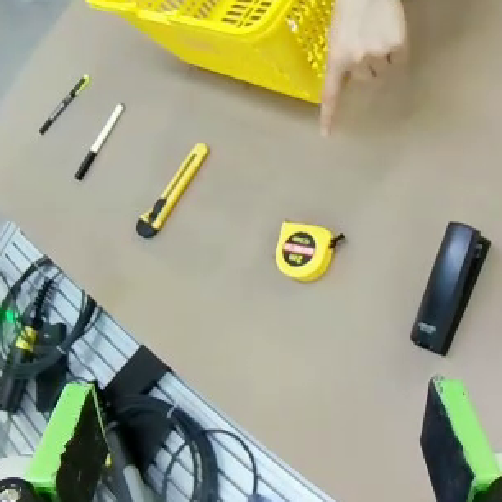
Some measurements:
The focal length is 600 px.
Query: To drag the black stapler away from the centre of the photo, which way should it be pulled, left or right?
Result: Right
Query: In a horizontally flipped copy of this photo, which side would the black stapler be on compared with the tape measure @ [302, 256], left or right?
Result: Left
